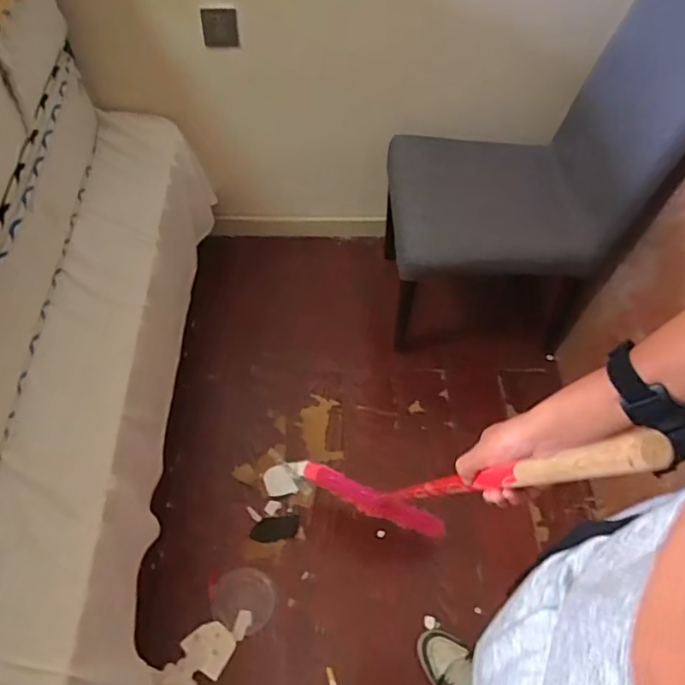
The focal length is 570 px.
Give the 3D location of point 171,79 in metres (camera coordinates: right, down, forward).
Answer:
(-0.468, -0.719, 1.580)

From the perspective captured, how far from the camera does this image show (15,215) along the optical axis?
1067 mm

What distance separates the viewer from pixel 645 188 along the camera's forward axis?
4.423ft

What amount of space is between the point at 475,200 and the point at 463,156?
0.135 m

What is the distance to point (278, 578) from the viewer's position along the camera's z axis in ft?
4.157

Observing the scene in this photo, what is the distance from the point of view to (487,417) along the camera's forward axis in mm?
1599

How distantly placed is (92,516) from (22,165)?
688 millimetres

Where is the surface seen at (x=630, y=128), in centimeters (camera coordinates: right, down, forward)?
(64.7, -47.9, 132.6)

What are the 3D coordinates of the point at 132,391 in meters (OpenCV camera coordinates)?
(-0.412, 0.096, 1.113)

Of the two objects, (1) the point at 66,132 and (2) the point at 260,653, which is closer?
(2) the point at 260,653

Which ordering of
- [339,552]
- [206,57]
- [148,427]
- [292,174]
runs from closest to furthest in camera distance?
[148,427], [339,552], [206,57], [292,174]

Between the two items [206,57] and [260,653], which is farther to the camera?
[206,57]

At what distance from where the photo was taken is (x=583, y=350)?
1511 mm

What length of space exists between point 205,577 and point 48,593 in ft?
1.523

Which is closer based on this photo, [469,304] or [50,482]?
[50,482]

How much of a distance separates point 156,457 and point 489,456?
0.868 m

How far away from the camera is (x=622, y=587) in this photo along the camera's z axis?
30.2cm

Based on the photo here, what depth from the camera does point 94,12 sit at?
56.53 inches

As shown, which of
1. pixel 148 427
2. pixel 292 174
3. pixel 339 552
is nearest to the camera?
pixel 148 427

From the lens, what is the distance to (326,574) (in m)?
1.283

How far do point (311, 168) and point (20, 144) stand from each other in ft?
3.171

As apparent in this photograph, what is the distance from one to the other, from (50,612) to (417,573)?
0.775 metres

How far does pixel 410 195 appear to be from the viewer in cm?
142.6
